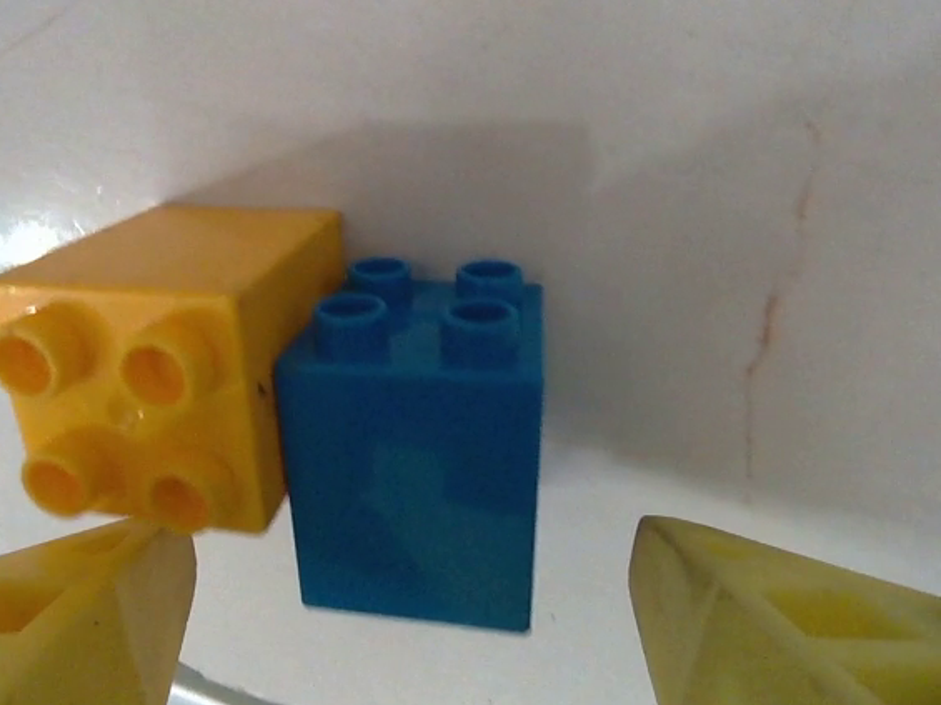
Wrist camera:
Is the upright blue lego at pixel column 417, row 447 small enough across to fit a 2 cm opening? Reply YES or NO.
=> NO
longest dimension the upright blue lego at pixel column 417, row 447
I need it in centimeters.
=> It comes to about 4.9 cm.
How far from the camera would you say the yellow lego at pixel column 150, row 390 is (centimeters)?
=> That's 7.2 cm.
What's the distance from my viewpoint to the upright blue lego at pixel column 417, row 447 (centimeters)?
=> I'd say 7.8 cm.
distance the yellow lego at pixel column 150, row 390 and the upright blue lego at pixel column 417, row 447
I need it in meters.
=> That's roughly 0.031 m.
